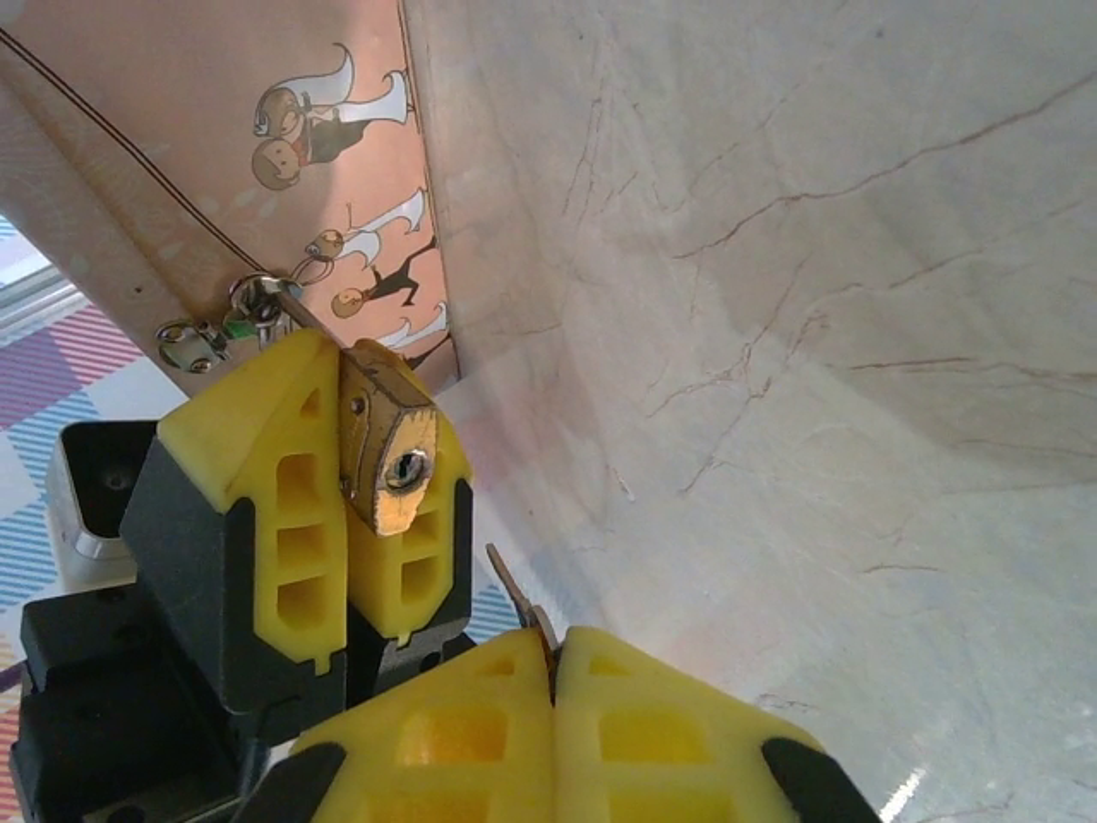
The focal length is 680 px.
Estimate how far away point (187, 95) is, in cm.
12.9
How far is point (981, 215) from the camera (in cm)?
6.3
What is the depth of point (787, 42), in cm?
7.0
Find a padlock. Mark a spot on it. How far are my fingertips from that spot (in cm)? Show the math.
Where the fingertips would meet: at (551, 668), depth ≈ 9.3 cm
Padlock: at (391, 450), depth ≈ 12.5 cm
Ahead = object depth - fingertip depth = 12.5 - 9.3 = 3.2 cm
Right of the fingertips ≈ -2.9 cm
Down from the fingertips ≈ -2.8 cm
Distance = sqrt(ahead^2 + right^2 + down^2) = sqrt(3.2^2 + (-2.9)^2 + (-2.8)^2) = 5.1 cm
